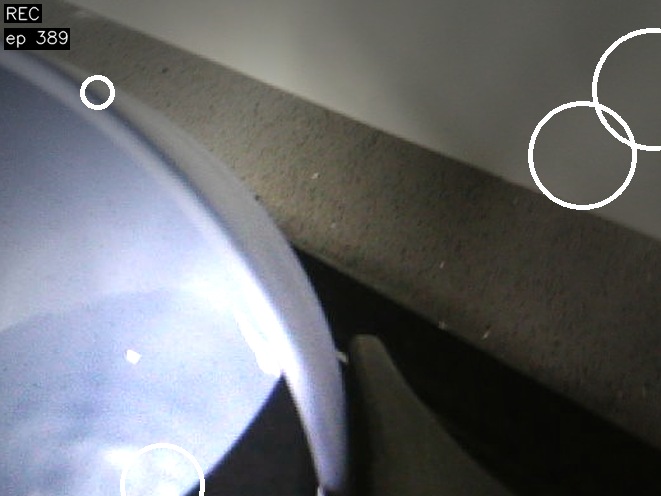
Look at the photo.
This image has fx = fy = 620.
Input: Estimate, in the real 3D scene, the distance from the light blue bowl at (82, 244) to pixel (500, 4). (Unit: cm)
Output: around 22cm
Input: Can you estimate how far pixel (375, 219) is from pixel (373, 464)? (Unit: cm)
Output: around 32cm
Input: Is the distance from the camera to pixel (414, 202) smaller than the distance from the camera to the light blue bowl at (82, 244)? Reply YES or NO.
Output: NO
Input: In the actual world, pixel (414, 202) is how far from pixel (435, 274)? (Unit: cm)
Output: around 5cm
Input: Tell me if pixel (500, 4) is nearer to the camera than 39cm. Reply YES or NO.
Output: YES
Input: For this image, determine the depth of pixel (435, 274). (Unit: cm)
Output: around 36cm
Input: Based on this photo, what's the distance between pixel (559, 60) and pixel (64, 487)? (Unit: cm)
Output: around 26cm
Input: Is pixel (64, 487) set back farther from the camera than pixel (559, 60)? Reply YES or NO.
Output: NO
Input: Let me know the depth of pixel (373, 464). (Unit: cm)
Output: around 8cm
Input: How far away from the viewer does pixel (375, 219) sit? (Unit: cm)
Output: around 39cm
